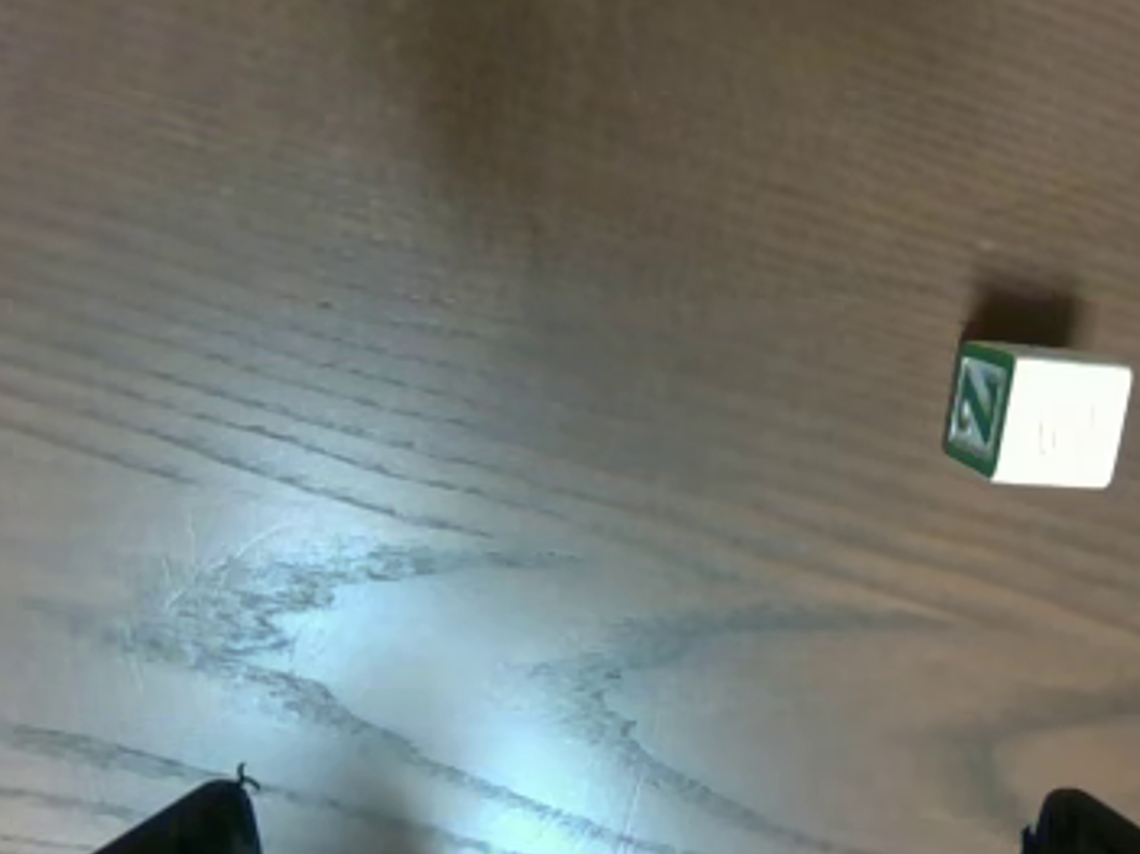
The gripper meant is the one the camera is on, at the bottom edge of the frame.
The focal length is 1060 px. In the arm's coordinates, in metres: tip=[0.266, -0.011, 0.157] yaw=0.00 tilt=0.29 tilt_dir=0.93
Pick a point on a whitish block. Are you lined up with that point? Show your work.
Whitish block: at (1037, 414)
Spot straight below the gripper: (517, 458)
Gap right in the image ≈ 0.116 m
Gap up in the image ≈ 0.014 m
Image right, in the arm's axes = (cos(yaw), sin(yaw)) = (cos(0.00), sin(0.00)) = (1.000, 0.000)
Image up, in the arm's axes = (-sin(yaw), cos(yaw)) = (0.000, 1.000)
Move = gap right × image right + gap up × image up = 0.116 × (1.000, 0.000) + 0.014 × (0.000, 1.000) = (0.116, 0.014) m
New position = tip + move = (0.266, -0.011) + (0.116, 0.014) = (0.382, 0.003) m
Length of the move = √(0.116² + 0.014²) = 0.117 m
Lined up (within 0.02 m)? 0.117 ≥ 0.02, so no
